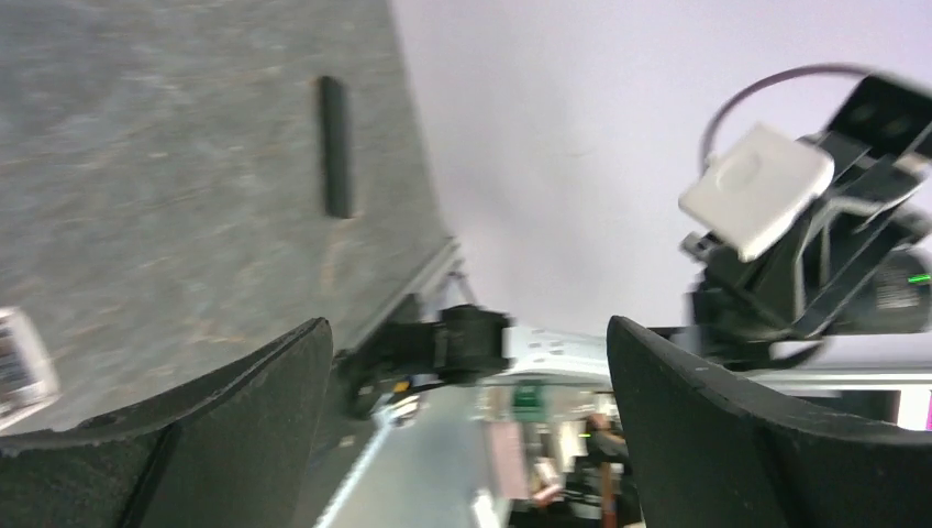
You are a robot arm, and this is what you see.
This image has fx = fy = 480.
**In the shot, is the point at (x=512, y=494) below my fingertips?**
yes

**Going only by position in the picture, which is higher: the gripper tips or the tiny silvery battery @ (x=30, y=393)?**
the gripper tips

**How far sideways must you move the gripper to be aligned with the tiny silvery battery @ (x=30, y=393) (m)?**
left by 0.216 meters

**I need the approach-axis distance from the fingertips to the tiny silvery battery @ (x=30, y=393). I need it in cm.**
2.0 centimeters

